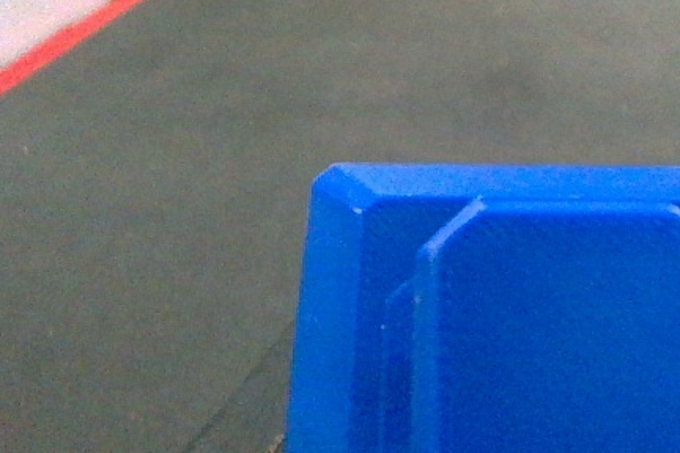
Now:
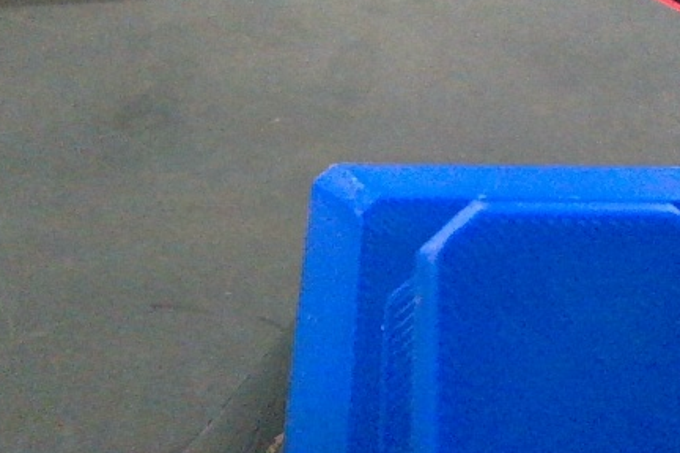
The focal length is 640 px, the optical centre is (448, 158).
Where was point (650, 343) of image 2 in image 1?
on the gripper
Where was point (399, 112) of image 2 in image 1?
out of view
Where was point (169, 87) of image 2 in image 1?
[523, 66]
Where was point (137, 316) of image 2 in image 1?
hidden
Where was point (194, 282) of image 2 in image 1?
hidden
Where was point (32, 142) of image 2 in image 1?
[428, 94]
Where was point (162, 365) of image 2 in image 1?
hidden
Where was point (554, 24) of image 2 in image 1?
out of view
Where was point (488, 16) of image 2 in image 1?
out of view
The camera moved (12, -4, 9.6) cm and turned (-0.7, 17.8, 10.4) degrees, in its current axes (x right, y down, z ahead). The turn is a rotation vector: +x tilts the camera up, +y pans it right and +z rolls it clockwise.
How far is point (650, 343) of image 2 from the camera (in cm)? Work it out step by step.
In image 1: it moves with the camera, so can't triangulate
Depth by eye ≈ 6.2 cm
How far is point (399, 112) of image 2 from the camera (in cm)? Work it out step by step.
In image 1: out of view, so can't triangulate
Depth by eye ≈ 63.4 cm
